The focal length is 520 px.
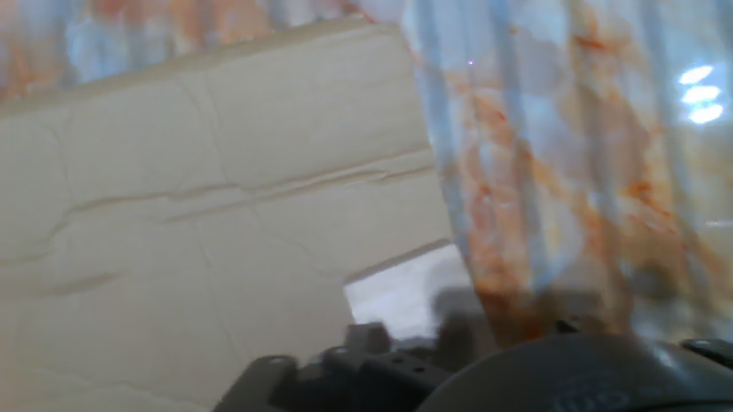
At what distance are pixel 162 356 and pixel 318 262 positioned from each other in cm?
10.9

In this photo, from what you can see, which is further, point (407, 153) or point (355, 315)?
point (407, 153)

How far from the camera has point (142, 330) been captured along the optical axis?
1.024ft

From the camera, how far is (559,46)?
0.319 m

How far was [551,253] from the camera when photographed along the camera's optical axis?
31.4 centimetres

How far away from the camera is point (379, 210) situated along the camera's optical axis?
12.23 inches

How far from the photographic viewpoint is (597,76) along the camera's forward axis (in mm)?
317

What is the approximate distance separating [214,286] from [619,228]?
0.246m

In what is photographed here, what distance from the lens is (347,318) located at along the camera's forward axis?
1.012 ft

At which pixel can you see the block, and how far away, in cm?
(408, 291), 25.1 cm

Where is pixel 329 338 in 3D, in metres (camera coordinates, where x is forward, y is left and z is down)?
(0.308, 0.027, 0.077)

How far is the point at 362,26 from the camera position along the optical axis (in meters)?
0.316

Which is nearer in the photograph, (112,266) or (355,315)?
(355,315)

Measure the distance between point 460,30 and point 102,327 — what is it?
28.3 centimetres

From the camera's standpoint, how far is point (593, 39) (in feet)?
1.043

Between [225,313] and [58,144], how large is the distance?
0.474 feet

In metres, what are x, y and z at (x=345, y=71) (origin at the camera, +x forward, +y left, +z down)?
(0.314, 0.017, -0.083)
